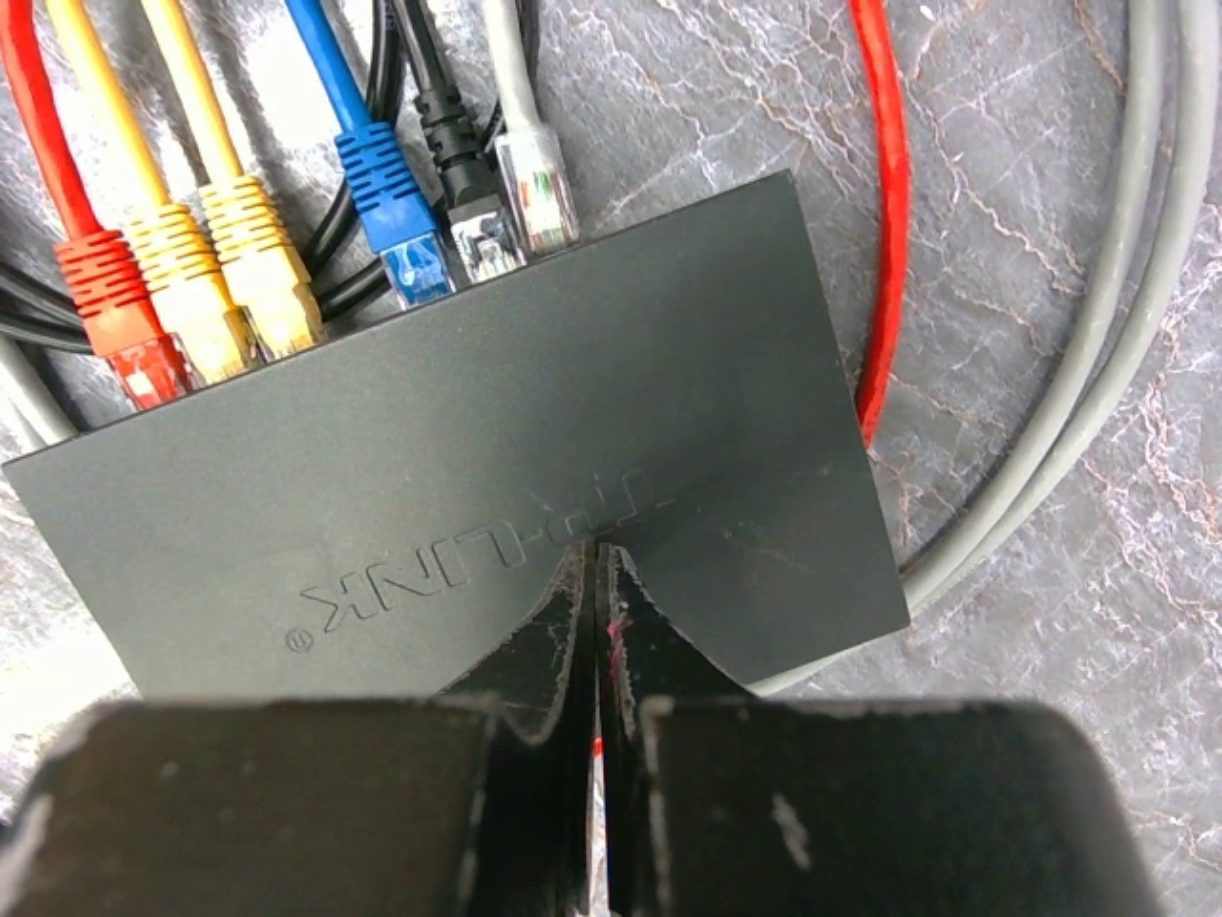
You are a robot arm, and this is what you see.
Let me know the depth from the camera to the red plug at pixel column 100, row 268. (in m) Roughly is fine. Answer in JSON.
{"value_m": 0.14}

